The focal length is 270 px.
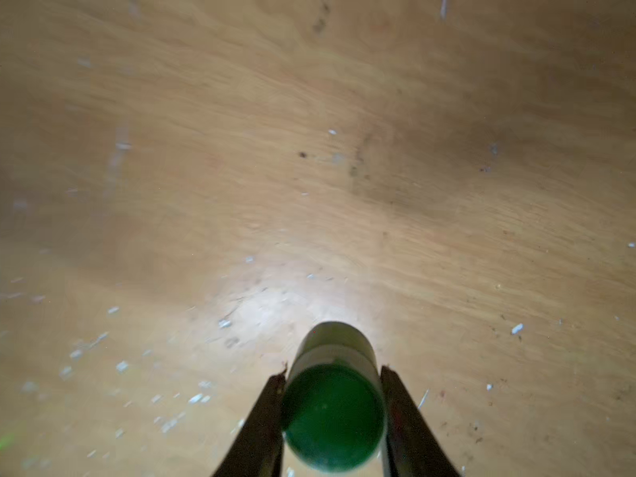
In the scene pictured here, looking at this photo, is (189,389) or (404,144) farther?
(189,389)

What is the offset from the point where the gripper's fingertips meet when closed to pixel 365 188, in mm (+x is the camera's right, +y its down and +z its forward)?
(28, -80, 72)

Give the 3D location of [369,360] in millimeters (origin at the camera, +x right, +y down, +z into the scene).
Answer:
(17, 37, 86)

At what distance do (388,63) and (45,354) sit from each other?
0.378 meters

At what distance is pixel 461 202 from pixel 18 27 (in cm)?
31.6

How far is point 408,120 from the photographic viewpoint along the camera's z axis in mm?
154

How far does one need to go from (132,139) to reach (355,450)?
21.9cm

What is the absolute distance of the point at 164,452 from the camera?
264mm

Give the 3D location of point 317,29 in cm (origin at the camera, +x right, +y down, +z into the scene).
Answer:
(0.0, -11.2, 15.2)

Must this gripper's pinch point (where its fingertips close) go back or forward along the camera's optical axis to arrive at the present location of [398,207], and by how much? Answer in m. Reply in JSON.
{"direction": "forward", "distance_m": 0.071}

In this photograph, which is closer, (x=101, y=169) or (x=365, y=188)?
(x=365, y=188)

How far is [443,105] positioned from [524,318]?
0.441 ft

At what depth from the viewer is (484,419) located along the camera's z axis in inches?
7.47

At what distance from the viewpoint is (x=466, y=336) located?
178 mm

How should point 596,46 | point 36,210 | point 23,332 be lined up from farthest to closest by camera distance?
point 23,332
point 36,210
point 596,46

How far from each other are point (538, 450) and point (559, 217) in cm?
15.9

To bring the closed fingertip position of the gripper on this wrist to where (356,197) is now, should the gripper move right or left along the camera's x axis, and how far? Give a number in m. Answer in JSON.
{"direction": "right", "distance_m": 0.022}

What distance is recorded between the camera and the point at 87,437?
28.1 centimetres

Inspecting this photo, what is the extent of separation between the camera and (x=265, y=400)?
8.2 centimetres

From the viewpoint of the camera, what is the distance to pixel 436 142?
154 mm

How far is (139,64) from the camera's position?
17.7cm

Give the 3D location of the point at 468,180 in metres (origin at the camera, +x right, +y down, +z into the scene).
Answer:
(0.089, -0.032, 0.155)

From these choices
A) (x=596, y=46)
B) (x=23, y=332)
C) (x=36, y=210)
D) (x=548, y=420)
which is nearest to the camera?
(x=596, y=46)

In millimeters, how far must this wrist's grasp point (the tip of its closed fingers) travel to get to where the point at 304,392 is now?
21

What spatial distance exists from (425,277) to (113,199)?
234 mm

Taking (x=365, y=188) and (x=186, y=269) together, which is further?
(x=186, y=269)

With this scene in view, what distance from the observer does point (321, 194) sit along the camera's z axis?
0.571 feet
